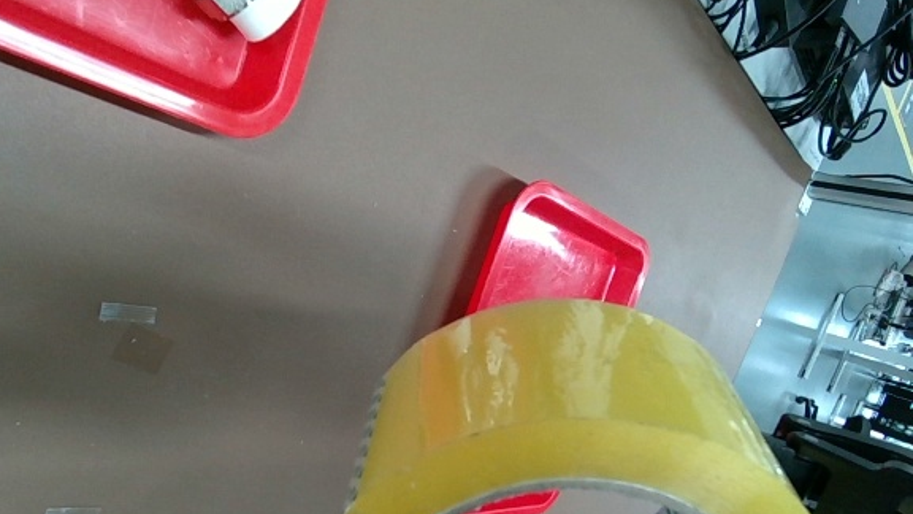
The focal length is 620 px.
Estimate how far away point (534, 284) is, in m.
0.617
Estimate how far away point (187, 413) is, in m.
0.408
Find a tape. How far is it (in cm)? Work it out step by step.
Pixel: (552, 394)
Endpoints: (353, 485), (802, 507)
Size in pixels = √((802 - 353)² + (507 - 485)²) = 450 px
Real size ≈ 8.7 cm
Distance from the camera = focal length · real size / size in pixels = 620 · 8.7 / 450 = 12.0 cm
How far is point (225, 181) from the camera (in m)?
0.375
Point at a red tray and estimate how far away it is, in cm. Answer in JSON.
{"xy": [100, 10], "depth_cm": 30.3}
